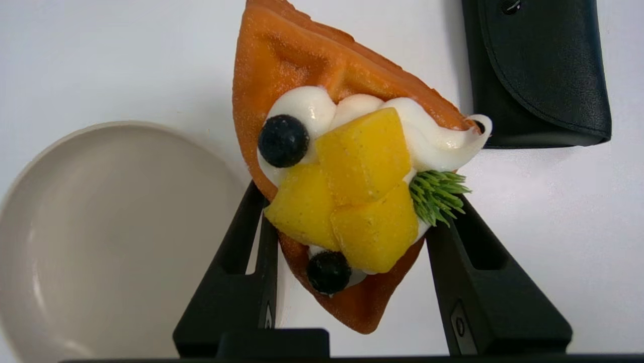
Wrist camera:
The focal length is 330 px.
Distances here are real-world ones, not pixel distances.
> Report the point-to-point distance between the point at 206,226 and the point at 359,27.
roughly 18.2 cm
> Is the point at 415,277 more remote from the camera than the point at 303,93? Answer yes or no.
yes
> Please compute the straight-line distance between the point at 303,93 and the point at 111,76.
roughly 23.1 cm
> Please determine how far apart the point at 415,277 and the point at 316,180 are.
roughly 17.7 cm
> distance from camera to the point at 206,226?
roughly 24.0 cm
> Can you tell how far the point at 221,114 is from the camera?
roughly 24.1 cm
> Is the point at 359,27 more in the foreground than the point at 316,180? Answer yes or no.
no
